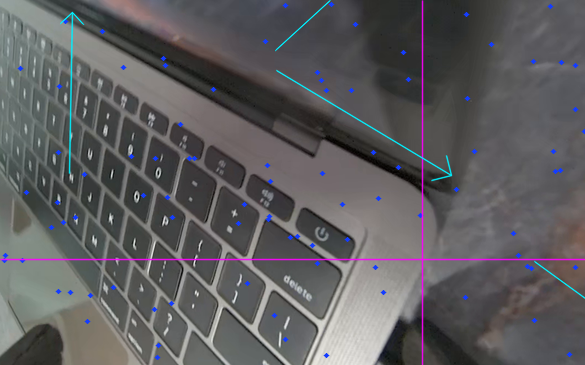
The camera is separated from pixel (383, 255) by 11cm.
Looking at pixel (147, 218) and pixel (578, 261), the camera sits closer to pixel (578, 261).
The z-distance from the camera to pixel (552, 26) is 8cm.
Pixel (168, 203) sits 15cm from the camera.
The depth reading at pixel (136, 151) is 15cm.
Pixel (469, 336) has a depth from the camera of 10cm.
